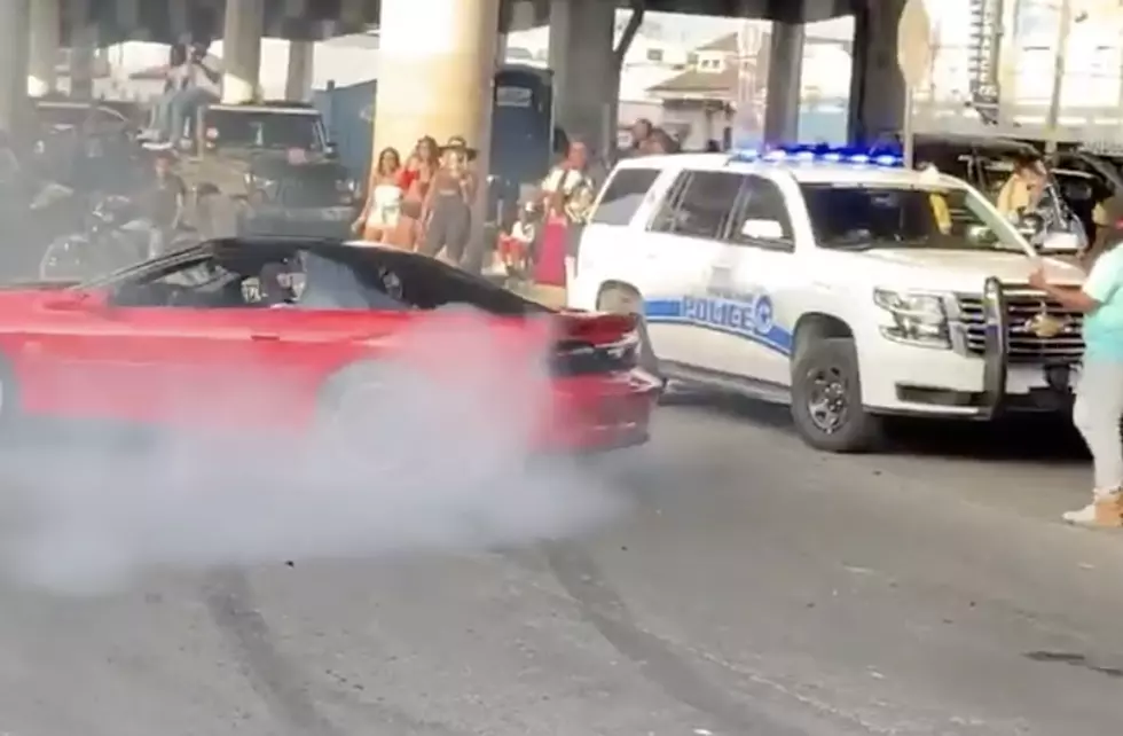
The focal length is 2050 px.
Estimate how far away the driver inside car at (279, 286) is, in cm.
1094.5
